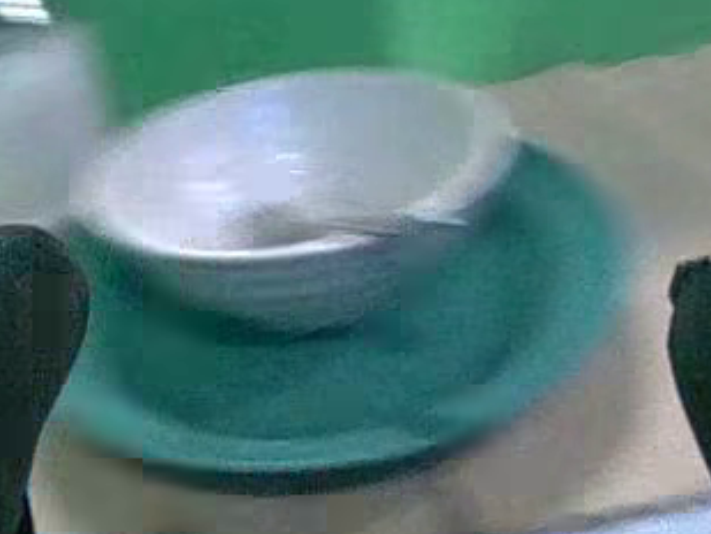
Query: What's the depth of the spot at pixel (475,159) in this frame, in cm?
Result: ~33 centimetres.
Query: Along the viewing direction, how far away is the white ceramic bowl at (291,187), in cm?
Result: ~39 centimetres.
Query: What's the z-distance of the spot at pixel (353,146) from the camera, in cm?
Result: ~39 centimetres.
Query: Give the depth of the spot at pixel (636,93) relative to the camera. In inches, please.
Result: ~20 inches.
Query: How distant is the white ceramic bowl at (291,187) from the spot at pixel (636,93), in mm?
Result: ~229 millimetres.
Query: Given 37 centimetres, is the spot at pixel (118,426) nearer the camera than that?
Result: Yes.
